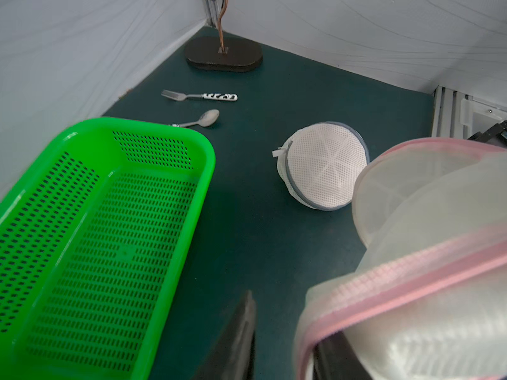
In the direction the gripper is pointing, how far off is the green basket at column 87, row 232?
22.5 cm
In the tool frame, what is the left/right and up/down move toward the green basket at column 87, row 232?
32.9 cm left, 14.5 cm down
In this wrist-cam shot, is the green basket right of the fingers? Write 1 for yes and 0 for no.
0
